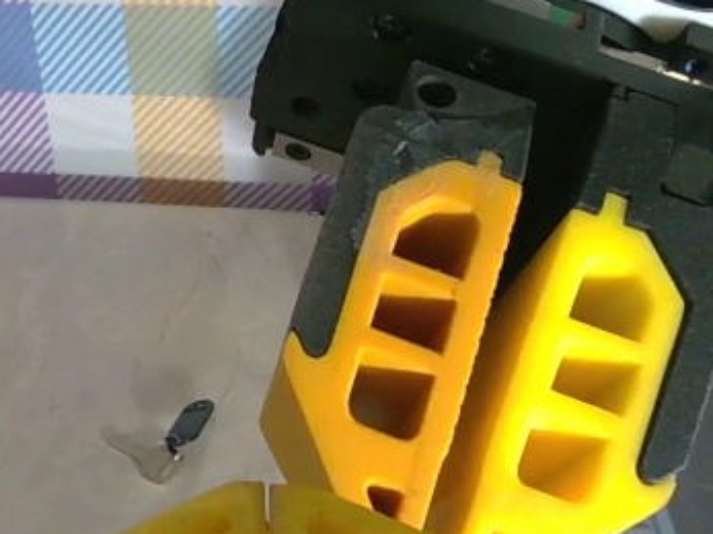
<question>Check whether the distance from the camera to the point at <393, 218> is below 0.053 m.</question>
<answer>No.</answer>
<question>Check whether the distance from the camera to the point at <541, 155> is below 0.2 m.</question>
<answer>Yes.</answer>
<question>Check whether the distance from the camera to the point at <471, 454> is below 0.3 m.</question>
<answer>Yes.</answer>
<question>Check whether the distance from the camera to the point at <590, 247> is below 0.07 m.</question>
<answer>No.</answer>
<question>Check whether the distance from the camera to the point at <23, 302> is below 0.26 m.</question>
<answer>No.</answer>
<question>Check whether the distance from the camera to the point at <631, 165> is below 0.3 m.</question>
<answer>Yes.</answer>
